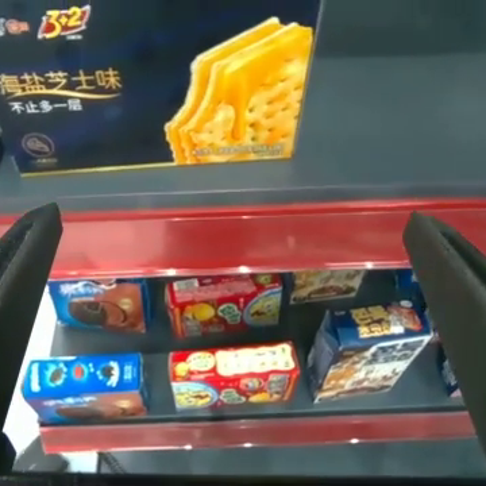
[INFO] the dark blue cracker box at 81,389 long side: 13.0 cm
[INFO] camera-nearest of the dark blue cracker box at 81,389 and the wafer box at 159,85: The wafer box
